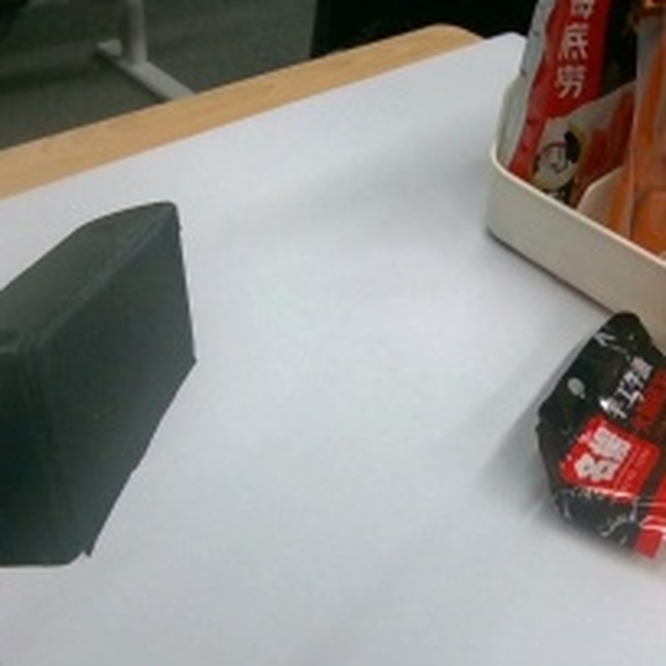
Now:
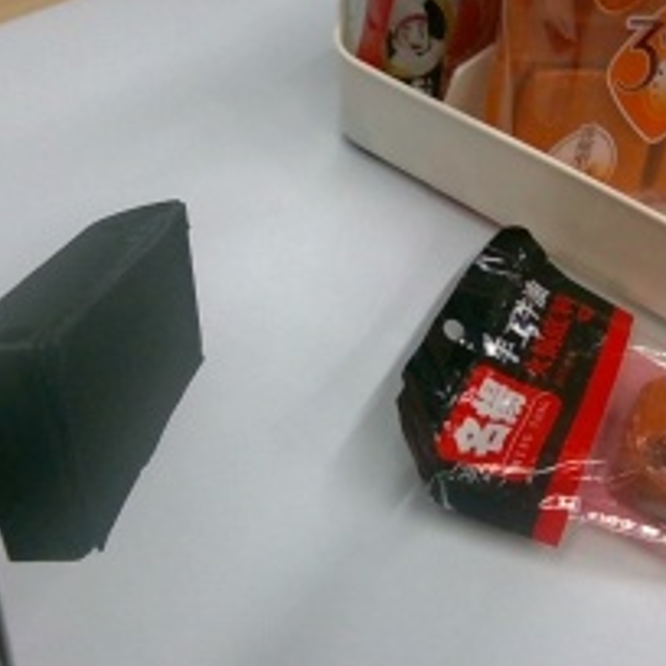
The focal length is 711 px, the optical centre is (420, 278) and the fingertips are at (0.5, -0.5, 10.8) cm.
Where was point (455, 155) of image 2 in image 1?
[581, 252]
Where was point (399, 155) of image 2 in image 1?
[534, 249]
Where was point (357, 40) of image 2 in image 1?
[509, 158]
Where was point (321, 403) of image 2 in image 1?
[470, 431]
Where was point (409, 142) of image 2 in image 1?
[543, 239]
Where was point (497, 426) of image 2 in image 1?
[608, 462]
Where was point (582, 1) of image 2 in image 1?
out of view
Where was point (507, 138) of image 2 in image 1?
[626, 242]
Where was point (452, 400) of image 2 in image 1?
[572, 438]
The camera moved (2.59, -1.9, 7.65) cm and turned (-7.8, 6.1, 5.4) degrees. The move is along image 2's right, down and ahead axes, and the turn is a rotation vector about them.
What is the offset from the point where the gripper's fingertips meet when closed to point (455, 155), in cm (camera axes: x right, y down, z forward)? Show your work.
Same point in image 1: (581, 252)
Lens distortion: small
Corrected for the turn = (581, 252) rotated by (7.8, -6.1, -5.4) degrees = (497, 144)
Disparity in x = 497 - 455 = 42 px
Pixels from centre = 497 - 420 = 77 px
Depth = (focal length · move right - pixels from centre · move ahead) / disparity = (711 · 2.59 - 77 · 7.65) / 42 = (1841.49 - 589.05) / 42 = 1252.44 / 42 = 29.8 cm
Right of the camera = (x - centre x) · depth / focal length = (455 - 420) · 29.8 / 711 = 1.5 cm
Down from the camera = (y - centre y) · depth / focal length = (155 - 278) · 29.8 / 711 = -5.2 cm
Offset = (right, down, depth) - fingertips = (1.5, -5.2, 29.8) - (0.5, -0.5, 10.8) = (1.0, -4.7, 19.0) cm
Would the fingertips close on that exact spot? no
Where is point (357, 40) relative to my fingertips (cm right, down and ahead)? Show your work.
Same point in image 1: (509, 158)
Lens distortion: small
Corrected for the turn = (509, 158) rotated by (7.8, -6.1, -5.4) degrees = (418, 52)
Disparity in x = 418 - 357 = 61 px
Pixels from centre = 418 - 420 = -2 px
Depth = (focal length · move right - pixels from centre · move ahead) / disparity = (711 · 2.59 - (-2) · 7.65) / 61 = (1841.49 - (-15.3)) / 61 = 1856.79 / 61 = 30.4 cm
Right of the camera = (x - centre x) · depth / focal length = (357 - 420) · 30.4 / 711 = -2.7 cm
Down from the camera = (y - centre y) · depth / focal length = (40 - 278) · 30.4 / 711 = -10.2 cm
Offset = (right, down, depth) - fingertips = (-2.7, -10.2, 30.4) - (0.5, -0.5, 10.8) = (-3.2, -9.7, 19.6) cm
Would the fingertips close on that exact spot? no
